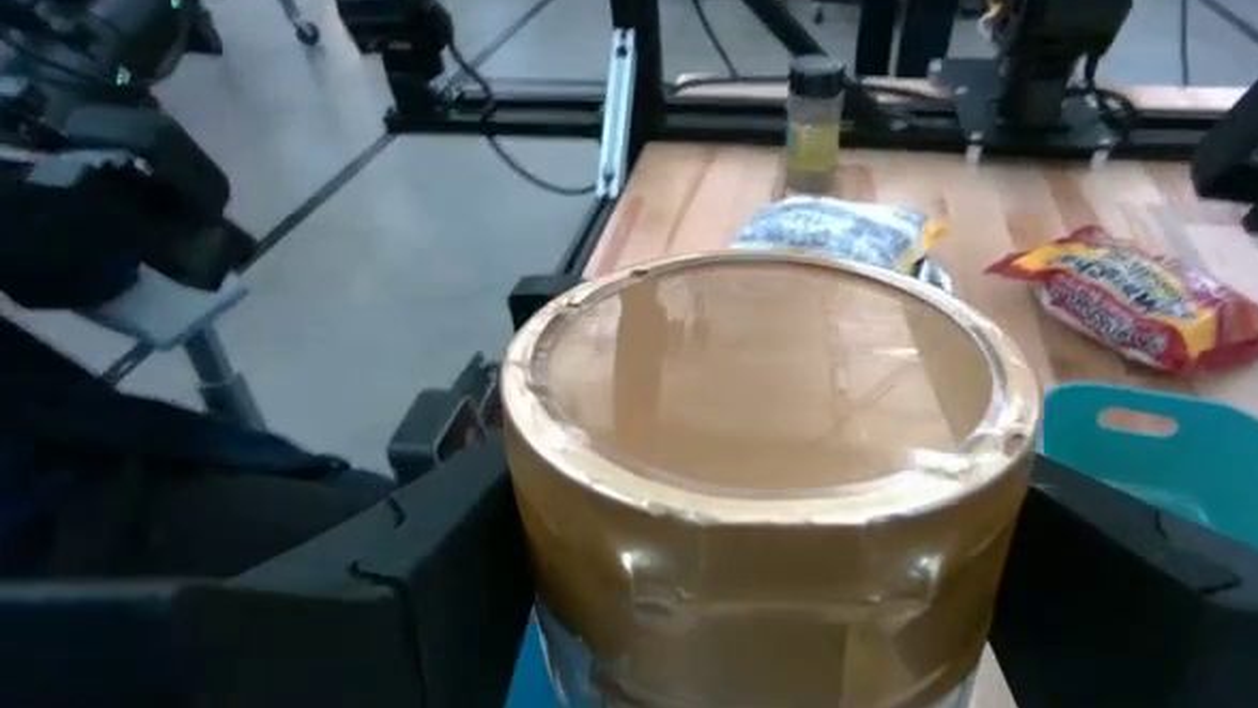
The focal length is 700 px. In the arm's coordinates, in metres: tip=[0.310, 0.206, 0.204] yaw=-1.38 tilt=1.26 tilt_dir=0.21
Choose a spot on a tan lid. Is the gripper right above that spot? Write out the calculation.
Tan lid: pixel (749, 388)
Going straight down, the gripper lands at: (750, 445)
Offset right in the image ≈ -0.001 m
Offset up in the image ≈ -0.008 m (as if seen from straight overhead; perspective puts the point's pixel above the landing spot)
Image right, in the arm's axes = (cos(yaw), sin(yaw)) = (cos(-1.38), sin(-1.38)) = (0.190, -0.982)
Image up, in the arm's axes = (-sin(yaw), cos(yaw)) = (0.982, 0.190)
Move = offset right × image right + offset up × image up = -0.001 × (0.190, -0.982) + (-0.008) × (0.982, 0.190) = (-0.008, -0.001) m
New position = tip + move = (0.310, 0.206) + (-0.008, -0.001) = (0.302, 0.205) m
Distance to move = √((-0.008)² + (-0.001)²) = 0.008 m
Lined up (within 0.02 m)? 0.008 < 0.02, so yes
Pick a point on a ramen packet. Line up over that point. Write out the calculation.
Ramen packet: pixel (1139, 300)
Going straight down, the gripper lands at: (750, 445)
Offset right in the image ≈ 0.242 m
Offset up in the image ≈ 0.252 m
Image right, in the arm's axes = (cos(yaw), sin(yaw)) = (cos(-1.38), sin(-1.38)) = (0.190, -0.982)
Image up, in the arm's axes = (-sin(yaw), cos(yaw)) = (0.982, 0.190)
Move = offset right × image right + offset up × image up = 0.242 × (0.190, -0.982) + 0.252 × (0.982, 0.190) = (0.293, -0.190) m
New position = tip + move = (0.310, 0.206) + (0.293, -0.190) = (0.603, 0.016) m
Distance to move = √(0.293² + (-0.190)²) = 0.349 m
Lined up already (within 0.02 m)? 0.349 ≥ 0.02, so no
